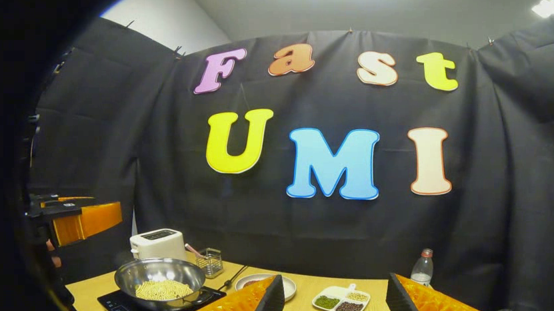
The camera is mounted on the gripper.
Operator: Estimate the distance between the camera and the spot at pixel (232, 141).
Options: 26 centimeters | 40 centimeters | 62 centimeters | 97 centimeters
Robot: 97 centimeters
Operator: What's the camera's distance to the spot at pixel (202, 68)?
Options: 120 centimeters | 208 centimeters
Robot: 120 centimeters
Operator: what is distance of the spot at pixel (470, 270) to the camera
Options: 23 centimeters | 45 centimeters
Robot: 45 centimeters
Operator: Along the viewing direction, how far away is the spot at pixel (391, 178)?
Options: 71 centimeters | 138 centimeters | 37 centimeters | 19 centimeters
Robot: 71 centimeters
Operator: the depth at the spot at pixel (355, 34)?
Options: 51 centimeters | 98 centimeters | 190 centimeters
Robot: 98 centimeters
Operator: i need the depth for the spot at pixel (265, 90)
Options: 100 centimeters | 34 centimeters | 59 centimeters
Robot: 100 centimeters
